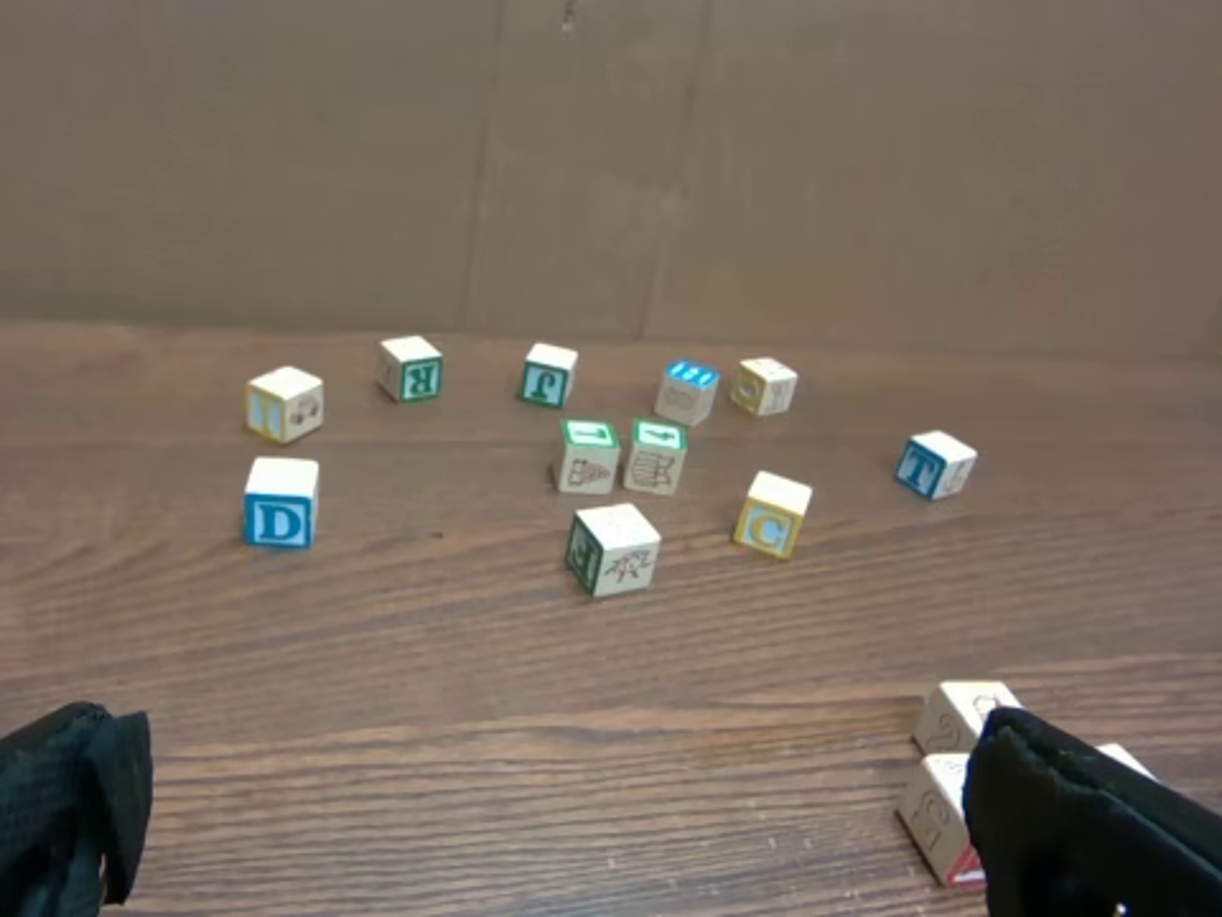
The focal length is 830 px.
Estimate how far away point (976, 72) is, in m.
0.63
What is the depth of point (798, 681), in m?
0.35
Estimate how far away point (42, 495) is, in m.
0.39
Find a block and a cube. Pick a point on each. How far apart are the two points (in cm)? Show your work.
Block: at (612, 556), depth ≈ 37.3 cm
Cube: at (935, 467), depth ≈ 50.2 cm
Offset across the image ≈ 21.5 cm
Depth offset = 50.2 - 37.3 = 12.9 cm
Straight-line distance = √(offset across the image² + depth offset²) = √(21.5² + 12.9²) = 25.1 cm
